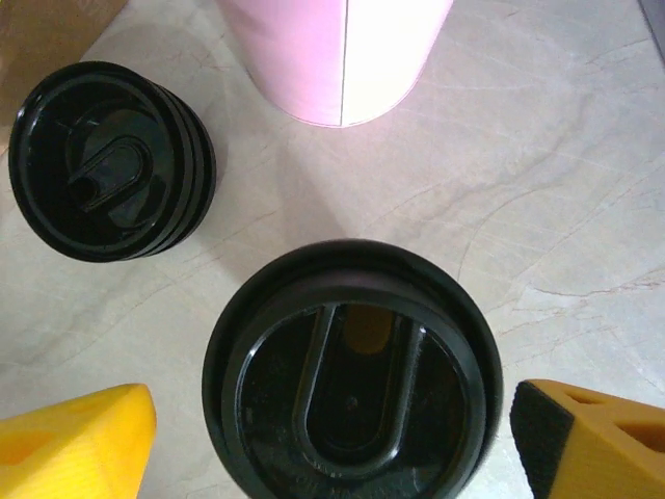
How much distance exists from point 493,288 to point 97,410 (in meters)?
0.204

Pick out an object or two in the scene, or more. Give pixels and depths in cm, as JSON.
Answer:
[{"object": "pink cup", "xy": [339, 52], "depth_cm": 13.6}]

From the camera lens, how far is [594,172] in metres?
0.226

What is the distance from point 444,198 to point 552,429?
16.3 centimetres

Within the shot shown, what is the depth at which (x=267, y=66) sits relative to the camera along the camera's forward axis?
16.7 cm

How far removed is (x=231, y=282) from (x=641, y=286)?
23.0 centimetres

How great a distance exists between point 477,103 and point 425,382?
17.6 centimetres

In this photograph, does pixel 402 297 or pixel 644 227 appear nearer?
pixel 402 297

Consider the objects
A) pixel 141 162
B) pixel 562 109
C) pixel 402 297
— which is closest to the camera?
pixel 402 297

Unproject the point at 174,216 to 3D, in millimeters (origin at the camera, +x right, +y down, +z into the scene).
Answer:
(-70, -16, 186)

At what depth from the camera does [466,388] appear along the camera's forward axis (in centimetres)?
10.6

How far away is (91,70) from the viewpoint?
179 mm

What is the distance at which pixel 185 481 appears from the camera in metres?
0.233

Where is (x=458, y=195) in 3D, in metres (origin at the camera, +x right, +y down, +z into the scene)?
(0.073, -0.031, 0.227)

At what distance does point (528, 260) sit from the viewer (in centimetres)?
22.7

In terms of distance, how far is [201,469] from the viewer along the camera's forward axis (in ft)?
0.763

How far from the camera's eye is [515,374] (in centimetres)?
22.8

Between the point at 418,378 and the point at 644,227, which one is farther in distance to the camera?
the point at 644,227
